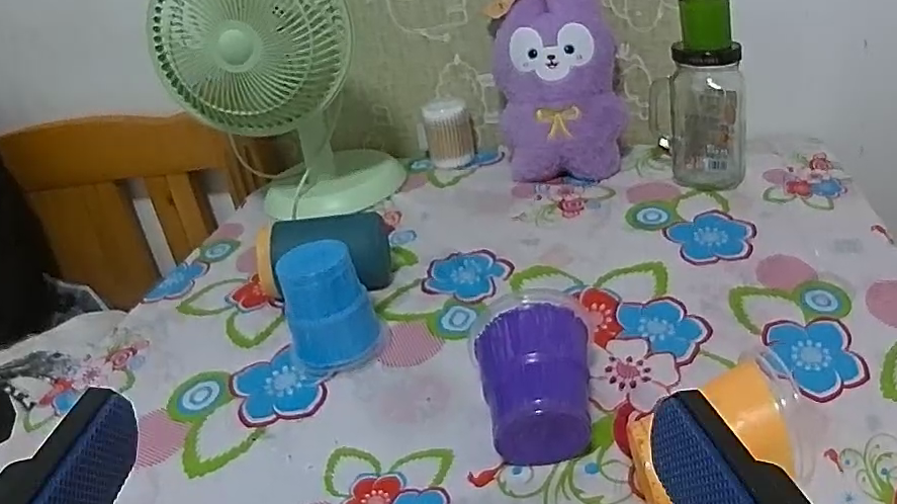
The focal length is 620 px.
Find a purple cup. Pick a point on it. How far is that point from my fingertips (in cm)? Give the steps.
Where the fingertips would meet: at (397, 388), depth ~ 12.9 cm
Purple cup: at (535, 344), depth ~ 33.1 cm
Forward = object depth - fingertip depth = 33.1 - 12.9 = 20.2 cm
Right of the fingertips ~ 7.7 cm
Down from the fingertips ~ 3.4 cm
Distance = sqrt(forward**2 + right**2 + down**2) = sqrt(20.2**2 + 7.7**2 + 3.4**2) = 21.9 cm
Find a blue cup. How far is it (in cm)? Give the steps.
Pixel: (333, 321)
Edges: (311, 241), (345, 367)
Size in pixels = sqrt((345 - 311)**2 + (367 - 241)**2) = 131 px
Real size ~ 9.3 cm
Distance from the camera = focal length * real size / size in pixels = 620 * 9.3 / 131 = 44.0 cm
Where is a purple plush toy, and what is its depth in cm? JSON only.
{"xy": [562, 120], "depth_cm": 62.8}
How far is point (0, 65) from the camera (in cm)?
97.3
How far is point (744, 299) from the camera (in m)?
0.409
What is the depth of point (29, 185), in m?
1.021
